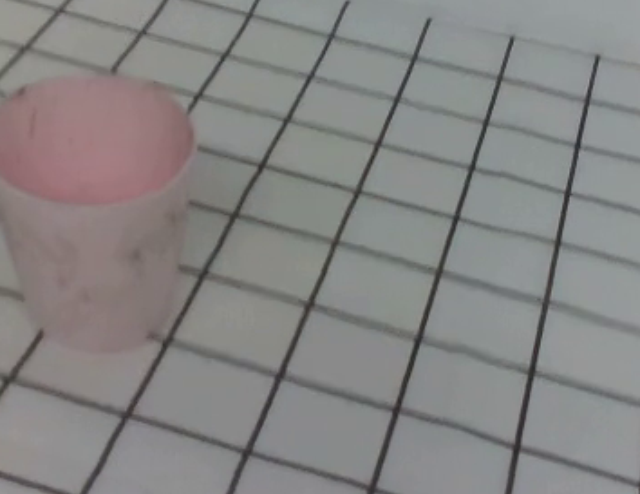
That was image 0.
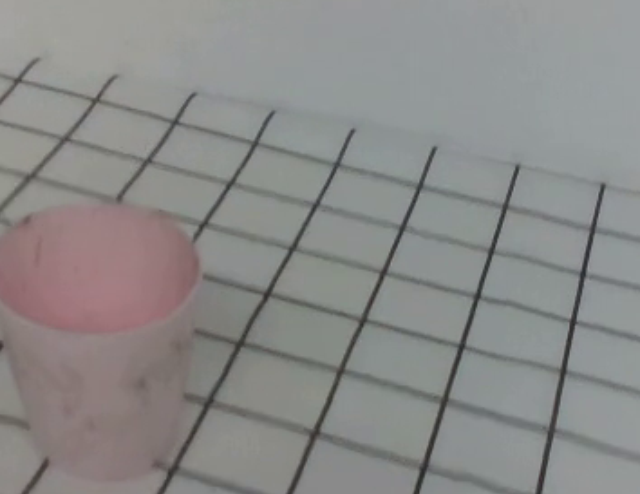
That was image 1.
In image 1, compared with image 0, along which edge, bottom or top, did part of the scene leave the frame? bottom
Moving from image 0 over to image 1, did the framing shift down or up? up
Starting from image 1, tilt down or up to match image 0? down
